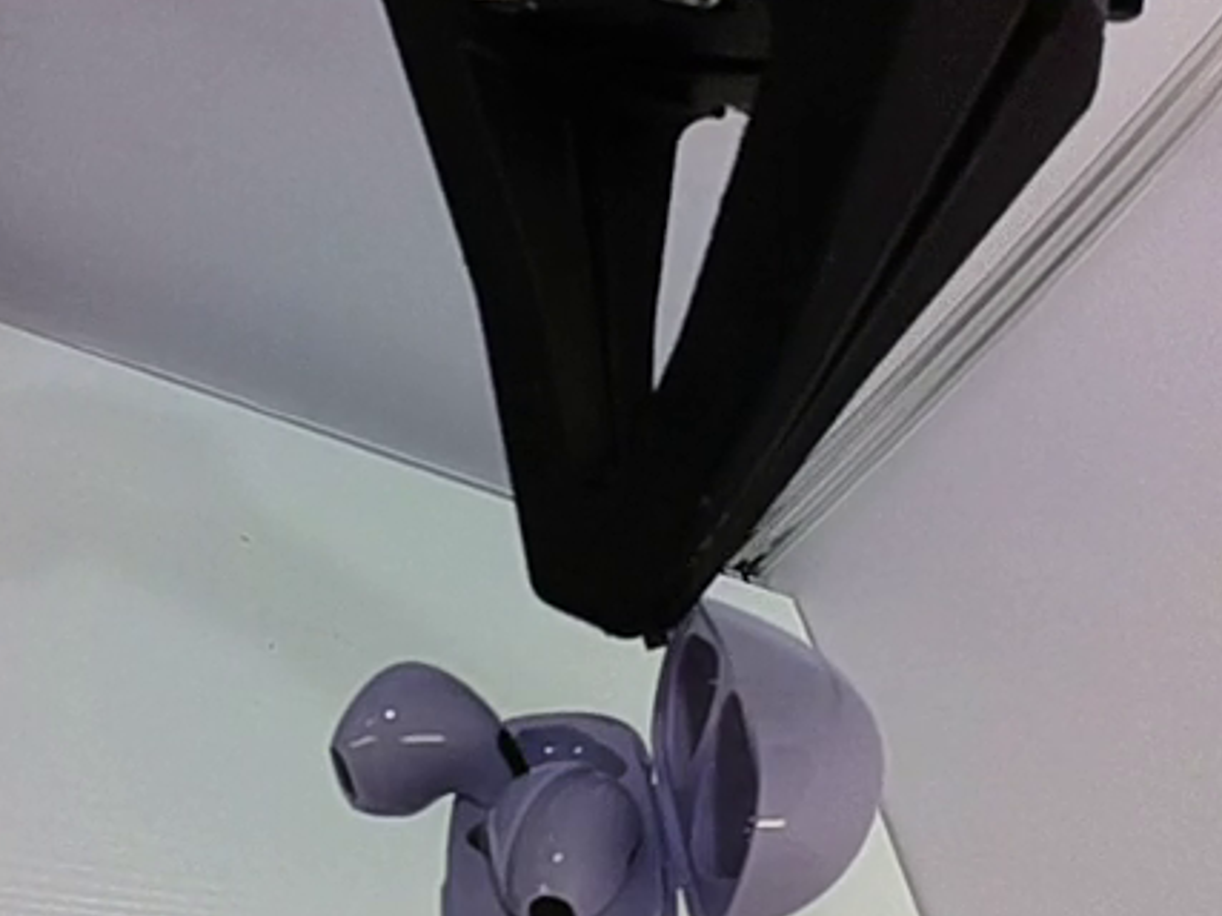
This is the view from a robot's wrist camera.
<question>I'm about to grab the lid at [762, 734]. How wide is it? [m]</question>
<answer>0.021 m</answer>
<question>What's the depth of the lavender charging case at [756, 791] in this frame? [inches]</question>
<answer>3.2 in</answer>
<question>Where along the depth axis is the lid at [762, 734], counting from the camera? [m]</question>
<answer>0.084 m</answer>
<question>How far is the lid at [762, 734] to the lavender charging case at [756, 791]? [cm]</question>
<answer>0.5 cm</answer>
